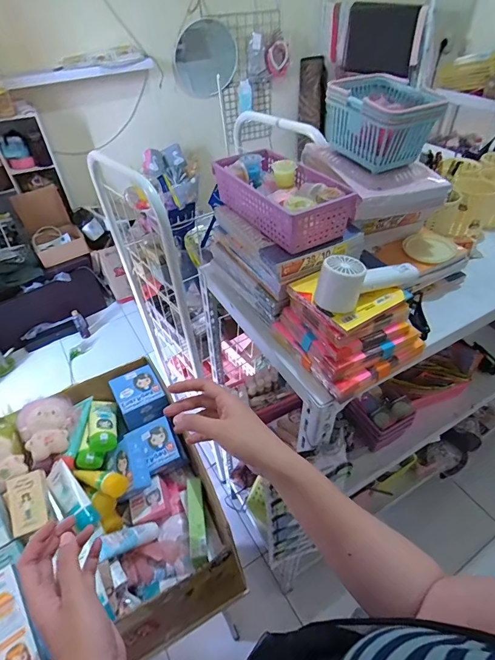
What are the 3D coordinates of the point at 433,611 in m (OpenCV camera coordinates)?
(0.164, 0.248, 0.328)

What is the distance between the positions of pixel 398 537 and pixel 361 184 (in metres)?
0.48

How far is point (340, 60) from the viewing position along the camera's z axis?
6.972ft

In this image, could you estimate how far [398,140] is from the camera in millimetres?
552

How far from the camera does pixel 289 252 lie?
21.08 inches

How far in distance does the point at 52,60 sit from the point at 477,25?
2.01m

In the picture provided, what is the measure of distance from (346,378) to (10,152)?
7.304 ft

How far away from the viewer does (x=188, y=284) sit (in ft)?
3.19

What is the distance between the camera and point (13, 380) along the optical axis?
195.9 cm

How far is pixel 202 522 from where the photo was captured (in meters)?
0.58

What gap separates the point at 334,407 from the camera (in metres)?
0.52

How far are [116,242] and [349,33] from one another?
1861 millimetres

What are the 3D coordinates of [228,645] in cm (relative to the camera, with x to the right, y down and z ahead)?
(-5.7, 96.6, 113.9)

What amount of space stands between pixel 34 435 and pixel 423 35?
2.03 meters

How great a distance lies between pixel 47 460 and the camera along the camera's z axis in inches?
24.39

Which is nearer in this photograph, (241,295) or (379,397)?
(241,295)

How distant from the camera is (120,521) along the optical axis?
24.41 inches

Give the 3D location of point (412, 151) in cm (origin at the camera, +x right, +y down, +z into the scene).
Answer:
(26.1, -28.3, 58.9)

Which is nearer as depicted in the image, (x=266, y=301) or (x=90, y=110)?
(x=266, y=301)

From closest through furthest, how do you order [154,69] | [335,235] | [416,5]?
1. [335,235]
2. [416,5]
3. [154,69]

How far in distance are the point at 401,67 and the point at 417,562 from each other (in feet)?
6.93

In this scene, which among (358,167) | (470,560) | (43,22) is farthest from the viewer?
(43,22)
